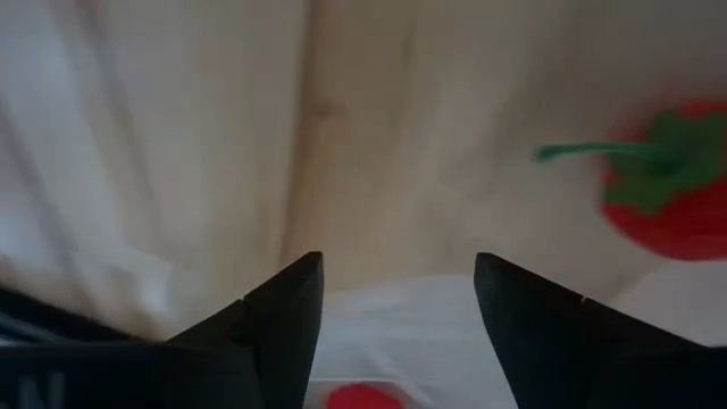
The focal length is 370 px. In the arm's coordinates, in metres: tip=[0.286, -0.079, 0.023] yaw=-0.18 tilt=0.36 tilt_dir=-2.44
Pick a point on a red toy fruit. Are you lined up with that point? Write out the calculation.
Red toy fruit: pixel (665, 175)
Spot straight below the gripper: (415, 203)
Error right in the picture ~ 0.063 m
Error up in the picture ~ 0.032 m
Picture right, in the arm's axes = (cos(yaw), sin(yaw)) = (cos(-0.18), sin(-0.18)) = (0.984, -0.179)
Picture up, in the arm's axes = (-sin(yaw), cos(yaw)) = (0.179, 0.984)
Move = error right * picture right + error up * picture up = 0.063 * (0.984, -0.179) + 0.032 * (0.179, 0.984) = (0.068, 0.020) m
New position = tip + move = (0.286, -0.079) + (0.068, 0.020) = (0.354, -0.059) m
Length of the move = sqrt(0.068**2 + 0.020**2) = 0.071 m
Lined up (within 0.02 m)? 0.071 >= 0.02, so no
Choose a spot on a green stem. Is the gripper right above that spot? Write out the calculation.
Green stem: pixel (648, 151)
Spot straight below the gripper: (415, 203)
Error right in the picture ~ 0.061 m
Error up in the picture ~ 0.034 m
Picture right, in the arm's axes = (cos(yaw), sin(yaw)) = (cos(-0.18), sin(-0.18)) = (0.984, -0.179)
Picture up, in the arm's axes = (-sin(yaw), cos(yaw)) = (0.179, 0.984)
Move = error right * picture right + error up * picture up = 0.061 * (0.984, -0.179) + 0.034 * (0.179, 0.984) = (0.066, 0.023) m
New position = tip + move = (0.286, -0.079) + (0.066, 0.023) = (0.352, -0.056) m
Length of the move = sqrt(0.066**2 + 0.023**2) = 0.070 m
Lined up (within 0.02 m)? 0.070 >= 0.02, so no
